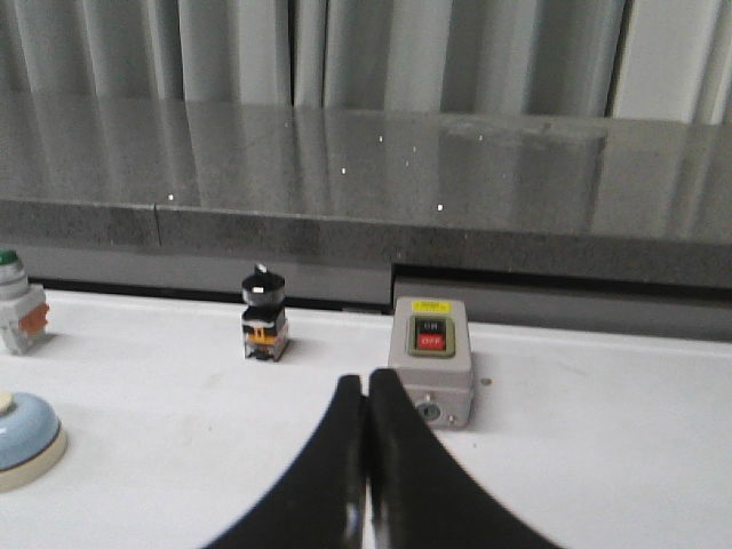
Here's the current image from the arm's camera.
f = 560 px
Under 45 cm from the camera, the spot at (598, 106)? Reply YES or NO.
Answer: NO
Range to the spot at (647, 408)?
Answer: 42.2 cm
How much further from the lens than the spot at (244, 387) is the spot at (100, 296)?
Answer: 12.7 cm
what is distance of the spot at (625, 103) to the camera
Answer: 102.0 cm
